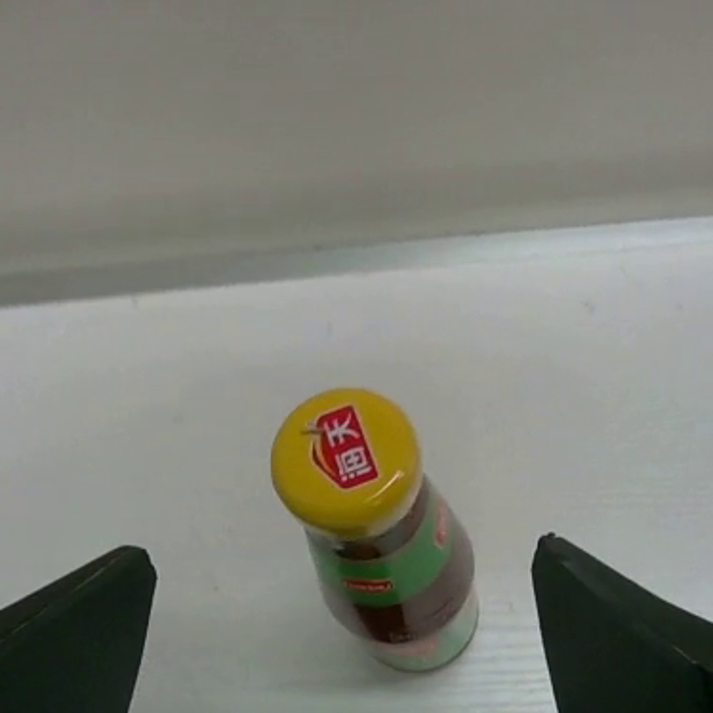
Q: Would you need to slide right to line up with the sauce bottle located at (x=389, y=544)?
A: Yes.
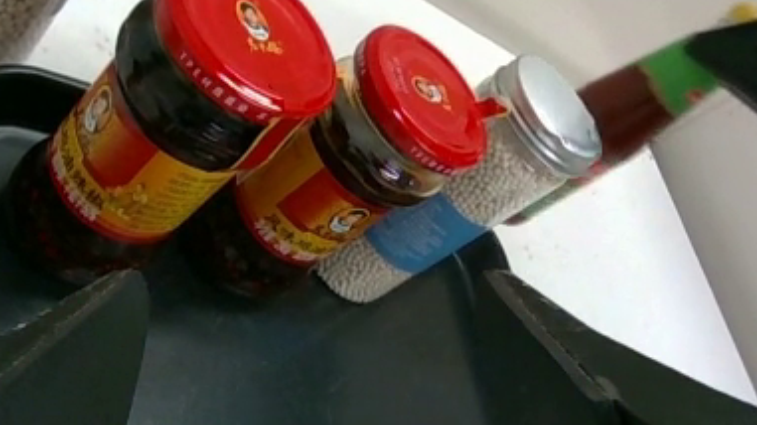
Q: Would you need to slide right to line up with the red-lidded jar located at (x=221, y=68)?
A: No.
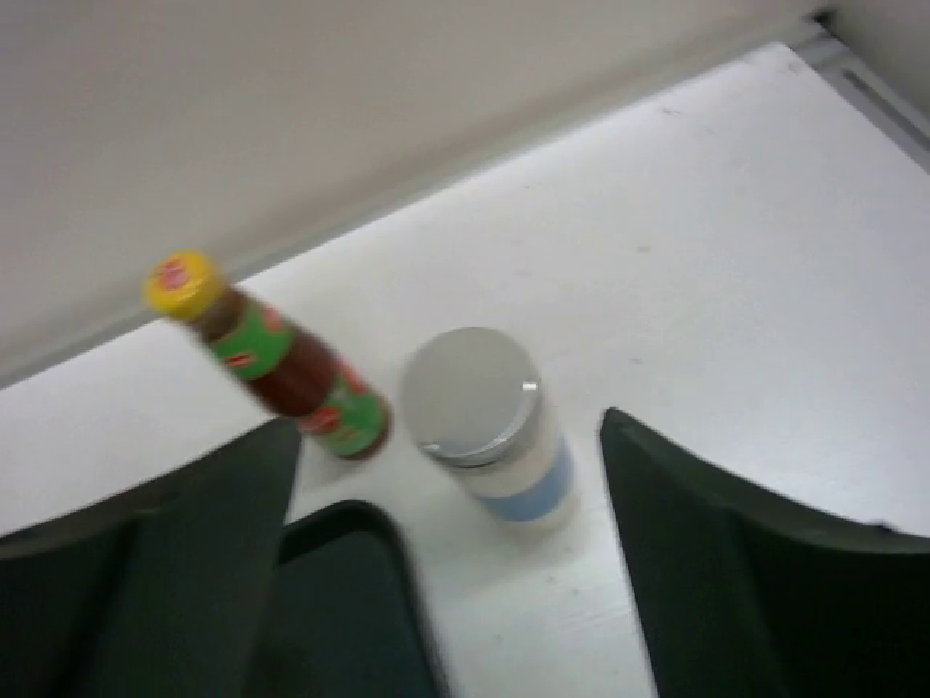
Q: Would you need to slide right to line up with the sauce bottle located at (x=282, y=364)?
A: No.
